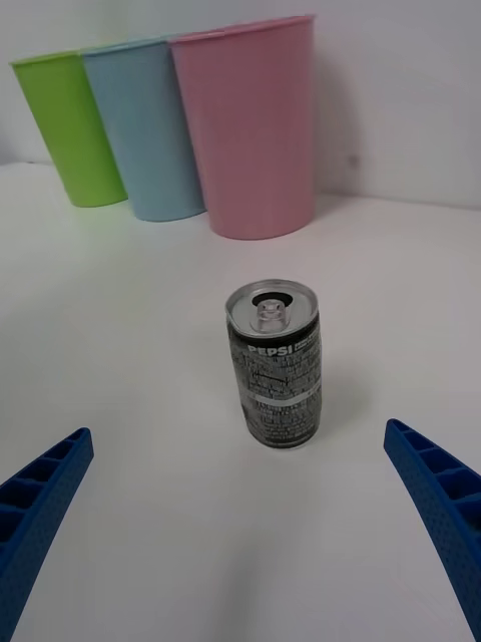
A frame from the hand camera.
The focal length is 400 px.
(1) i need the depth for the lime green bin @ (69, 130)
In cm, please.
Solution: 60.7 cm
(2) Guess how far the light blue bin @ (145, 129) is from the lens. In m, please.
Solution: 0.508 m
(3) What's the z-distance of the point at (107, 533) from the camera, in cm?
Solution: 23.4 cm
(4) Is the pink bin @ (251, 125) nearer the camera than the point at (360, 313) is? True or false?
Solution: False
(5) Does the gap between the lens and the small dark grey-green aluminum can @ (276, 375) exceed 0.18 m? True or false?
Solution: True
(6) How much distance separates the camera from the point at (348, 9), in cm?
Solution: 45.1 cm
